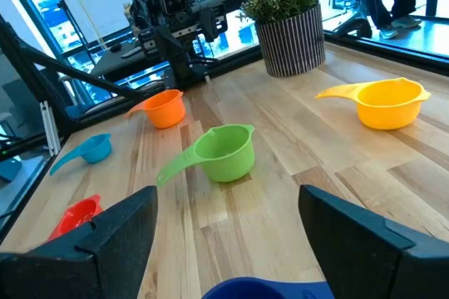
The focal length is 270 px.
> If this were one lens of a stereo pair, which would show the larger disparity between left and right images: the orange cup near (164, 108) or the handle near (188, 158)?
The handle
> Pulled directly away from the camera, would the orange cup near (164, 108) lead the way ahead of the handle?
Yes
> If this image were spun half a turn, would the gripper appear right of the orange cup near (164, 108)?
No
